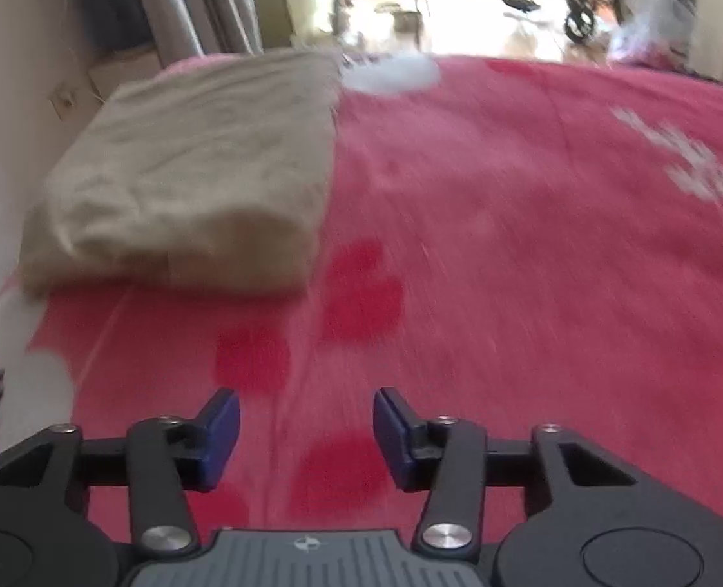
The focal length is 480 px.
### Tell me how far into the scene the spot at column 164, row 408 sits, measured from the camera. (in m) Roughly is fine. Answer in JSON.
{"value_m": 0.22}

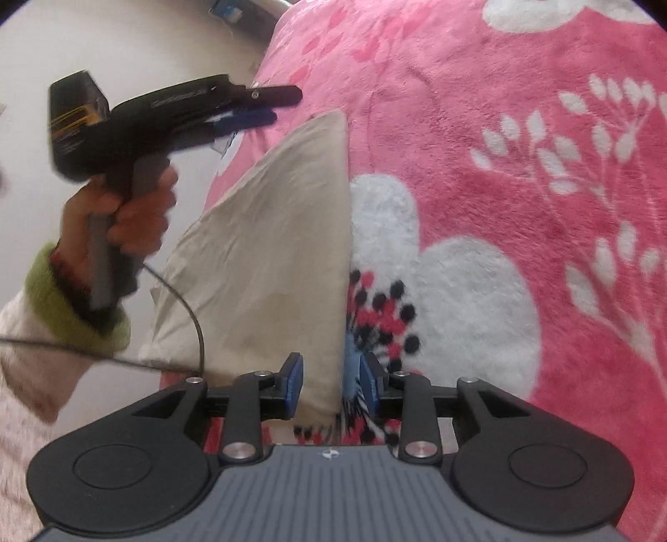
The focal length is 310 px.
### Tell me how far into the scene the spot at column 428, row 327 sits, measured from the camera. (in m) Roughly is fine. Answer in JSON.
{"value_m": 0.14}

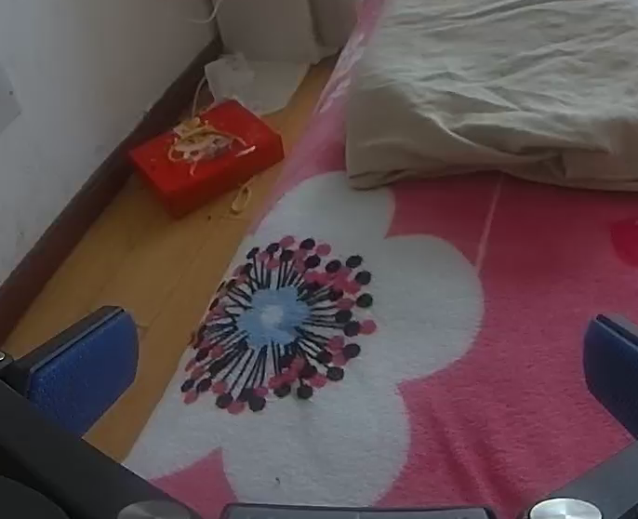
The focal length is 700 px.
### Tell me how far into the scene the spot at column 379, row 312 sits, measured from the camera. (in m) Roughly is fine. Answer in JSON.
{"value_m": 0.40}

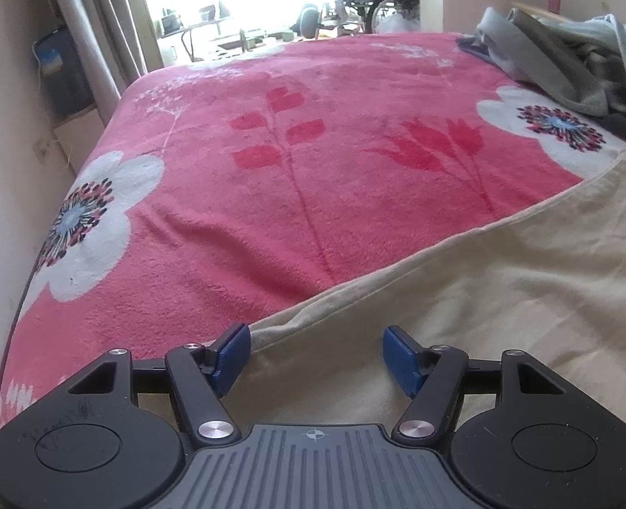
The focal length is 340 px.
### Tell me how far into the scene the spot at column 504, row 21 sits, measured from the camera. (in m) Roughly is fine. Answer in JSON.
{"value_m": 0.41}

